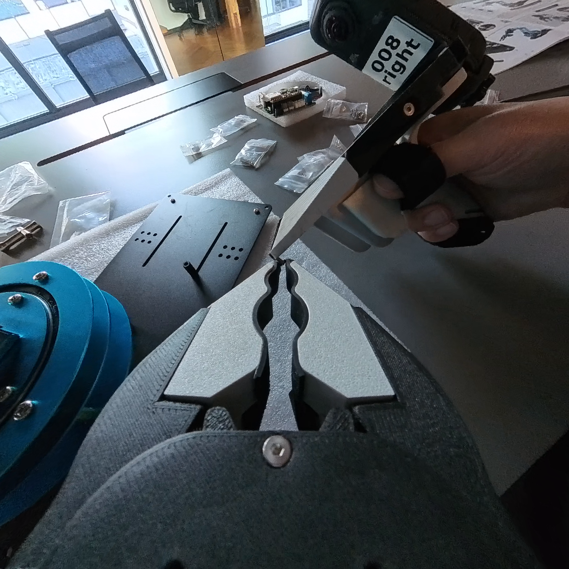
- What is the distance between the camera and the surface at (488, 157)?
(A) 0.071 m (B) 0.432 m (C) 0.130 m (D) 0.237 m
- (C)
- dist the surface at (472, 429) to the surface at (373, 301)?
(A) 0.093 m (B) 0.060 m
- (A)
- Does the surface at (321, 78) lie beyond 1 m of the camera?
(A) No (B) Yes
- (A)
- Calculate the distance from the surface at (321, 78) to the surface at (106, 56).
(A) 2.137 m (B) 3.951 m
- (A)
